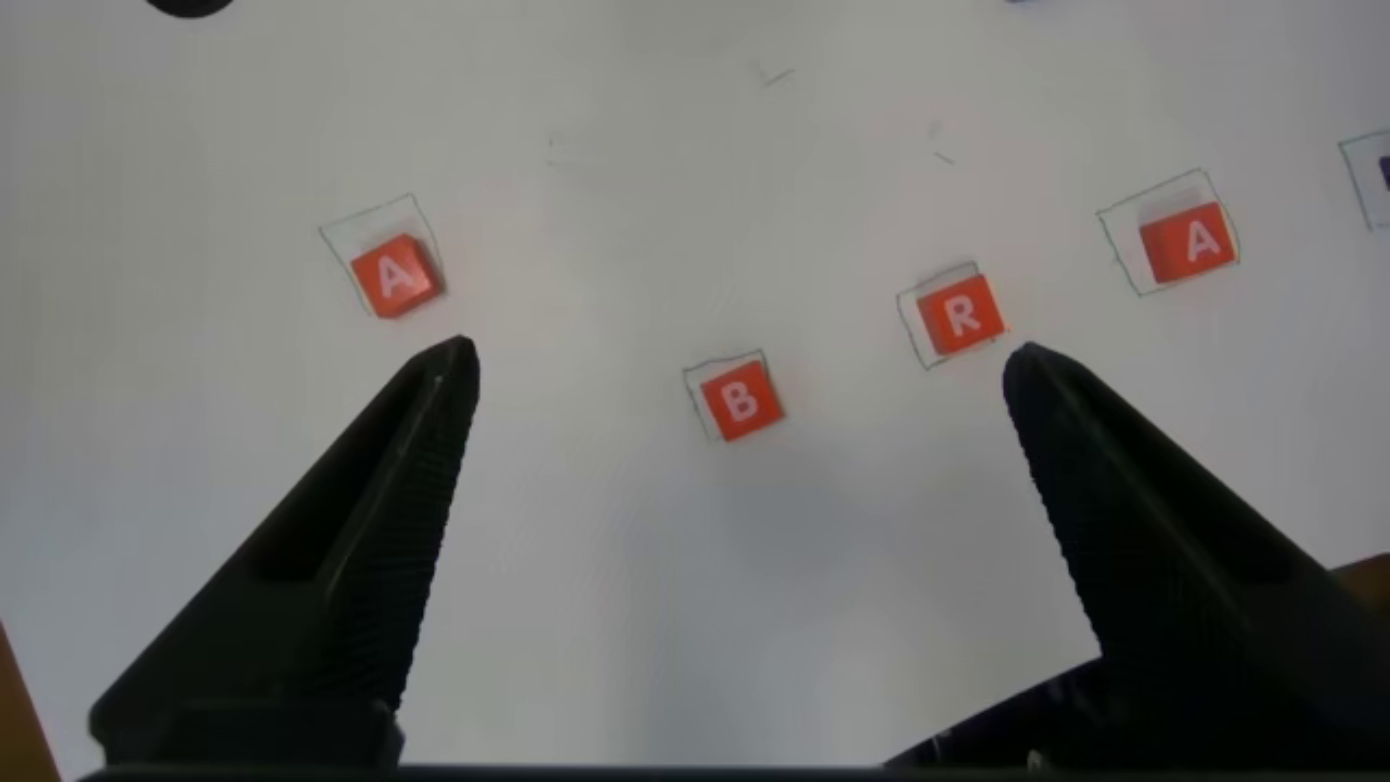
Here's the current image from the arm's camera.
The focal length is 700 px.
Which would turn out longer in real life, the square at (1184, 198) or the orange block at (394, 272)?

The square

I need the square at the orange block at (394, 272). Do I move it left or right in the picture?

Left

